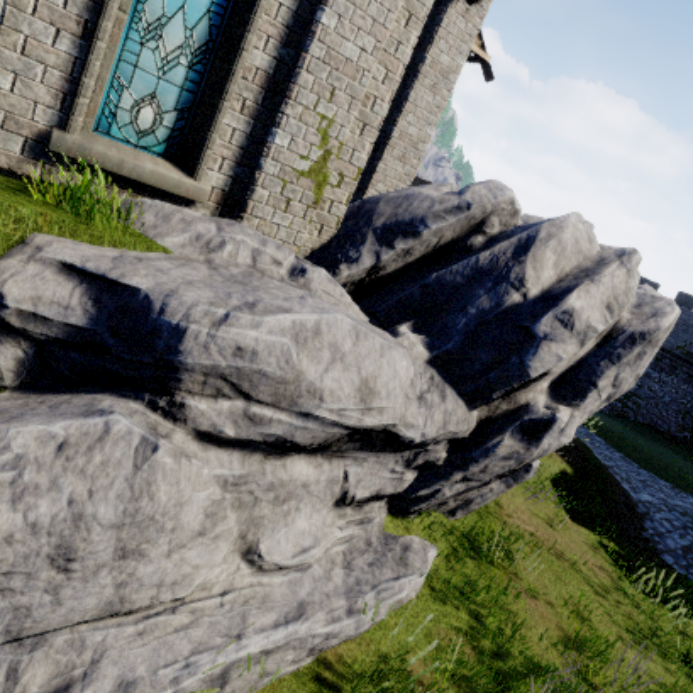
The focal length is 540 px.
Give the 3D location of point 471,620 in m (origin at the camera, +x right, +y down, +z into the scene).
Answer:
(1.82, 3.90, 8.10)

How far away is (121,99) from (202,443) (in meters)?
3.92

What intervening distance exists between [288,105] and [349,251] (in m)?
2.11

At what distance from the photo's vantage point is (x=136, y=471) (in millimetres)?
4147

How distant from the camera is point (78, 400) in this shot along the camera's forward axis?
14.7ft

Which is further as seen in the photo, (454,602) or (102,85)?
(454,602)

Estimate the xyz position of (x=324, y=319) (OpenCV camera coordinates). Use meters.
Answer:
(-0.21, -0.28, 5.24)

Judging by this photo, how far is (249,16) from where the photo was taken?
5879 mm

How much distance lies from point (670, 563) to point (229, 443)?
44.2ft

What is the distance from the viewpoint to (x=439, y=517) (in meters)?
9.64

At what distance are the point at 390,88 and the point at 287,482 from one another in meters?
5.24

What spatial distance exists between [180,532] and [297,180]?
438cm

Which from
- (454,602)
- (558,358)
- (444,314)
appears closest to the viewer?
(558,358)

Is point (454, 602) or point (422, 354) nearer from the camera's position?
point (422, 354)

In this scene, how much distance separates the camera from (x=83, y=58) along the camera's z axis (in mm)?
5384

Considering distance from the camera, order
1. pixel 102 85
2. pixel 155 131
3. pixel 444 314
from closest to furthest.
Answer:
pixel 102 85
pixel 155 131
pixel 444 314

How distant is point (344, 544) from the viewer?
7.15 metres

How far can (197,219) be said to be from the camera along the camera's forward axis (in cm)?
599

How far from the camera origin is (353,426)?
5.51m

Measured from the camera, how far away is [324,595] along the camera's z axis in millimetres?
6045

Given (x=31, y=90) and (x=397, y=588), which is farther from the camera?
(x=397, y=588)

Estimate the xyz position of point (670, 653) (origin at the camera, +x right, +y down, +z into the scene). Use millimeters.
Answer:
(5802, 5431, 10059)

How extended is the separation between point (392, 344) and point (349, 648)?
3551mm
